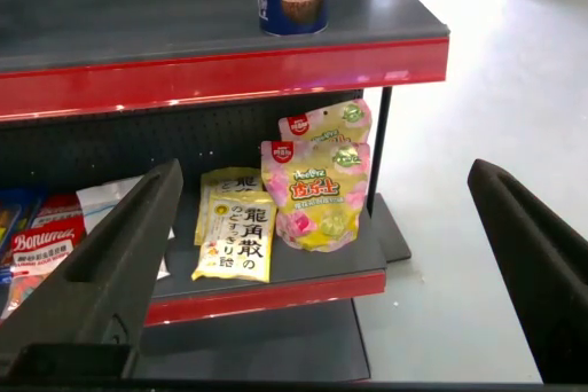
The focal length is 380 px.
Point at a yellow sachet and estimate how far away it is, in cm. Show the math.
Position in the image: (235, 227)
Endpoints: (208, 233), (272, 240)
Apparent size = sqrt((272 - 208)^2 + (240 - 233)^2) = 64 px
True size: about 11.7 cm
Depth = focal length * true size / apparent size = 380 * 11.7 / 64 = 69.5 cm
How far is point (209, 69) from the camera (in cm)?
33.4
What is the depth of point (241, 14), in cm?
39.8
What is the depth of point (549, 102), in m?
1.86
